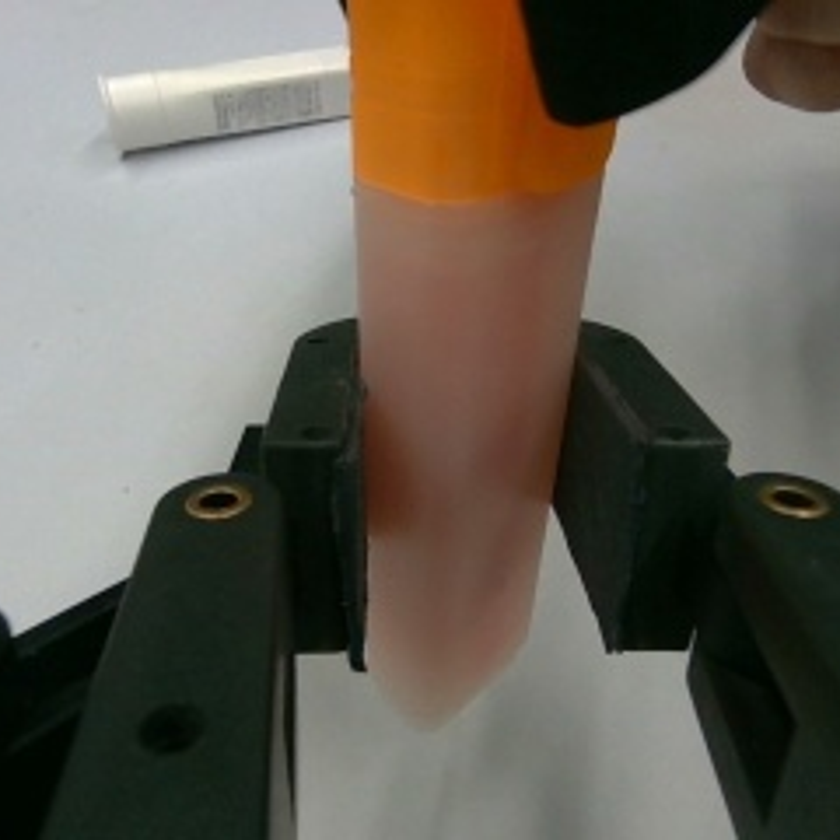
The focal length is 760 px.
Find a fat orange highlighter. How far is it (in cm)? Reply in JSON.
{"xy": [474, 173], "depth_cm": 6.8}
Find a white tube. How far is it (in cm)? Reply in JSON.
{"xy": [197, 103], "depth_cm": 25.8}
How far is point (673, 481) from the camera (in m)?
0.077
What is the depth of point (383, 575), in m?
0.100
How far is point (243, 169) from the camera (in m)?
0.261
